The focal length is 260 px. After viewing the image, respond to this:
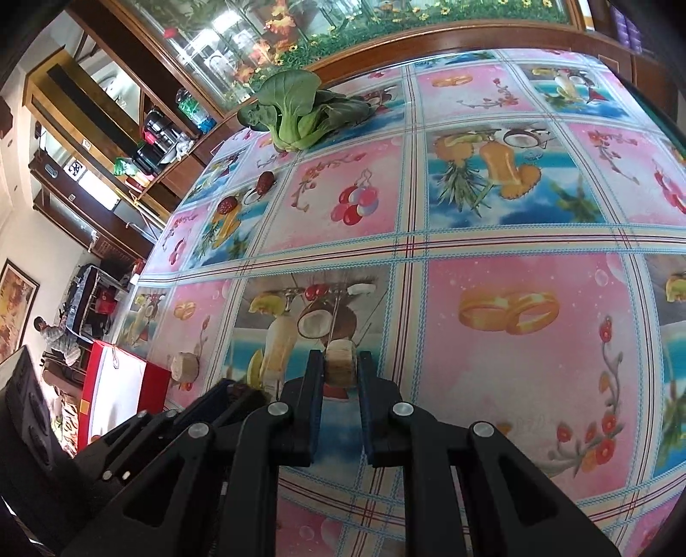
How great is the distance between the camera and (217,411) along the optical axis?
0.131 m

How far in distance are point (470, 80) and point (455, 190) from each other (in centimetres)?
20.5

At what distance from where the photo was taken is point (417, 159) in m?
0.188

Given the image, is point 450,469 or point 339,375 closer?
point 450,469

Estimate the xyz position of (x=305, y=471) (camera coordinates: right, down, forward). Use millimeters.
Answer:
(-19, 97, 116)

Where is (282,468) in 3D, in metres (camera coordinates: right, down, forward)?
(-0.032, 0.101, 0.122)

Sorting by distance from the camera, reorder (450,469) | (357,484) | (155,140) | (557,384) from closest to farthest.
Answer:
(450,469) < (557,384) < (357,484) < (155,140)

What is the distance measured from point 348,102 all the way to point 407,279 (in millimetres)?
224

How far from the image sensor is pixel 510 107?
0.170 meters

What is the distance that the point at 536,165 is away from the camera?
134 millimetres

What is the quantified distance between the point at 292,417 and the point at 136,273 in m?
3.481

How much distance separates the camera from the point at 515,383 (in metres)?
0.093

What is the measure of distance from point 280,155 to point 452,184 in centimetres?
24.6

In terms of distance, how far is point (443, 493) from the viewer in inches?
1.70

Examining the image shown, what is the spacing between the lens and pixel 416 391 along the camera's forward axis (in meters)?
0.113

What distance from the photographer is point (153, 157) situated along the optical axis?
1.168m

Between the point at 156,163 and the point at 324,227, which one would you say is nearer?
the point at 324,227

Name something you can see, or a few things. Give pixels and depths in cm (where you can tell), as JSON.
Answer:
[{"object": "green bok choy", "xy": [300, 116], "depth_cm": 25.2}, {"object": "person", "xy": [56, 339]}, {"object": "pale tan chunk", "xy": [341, 365], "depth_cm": 11.4}]
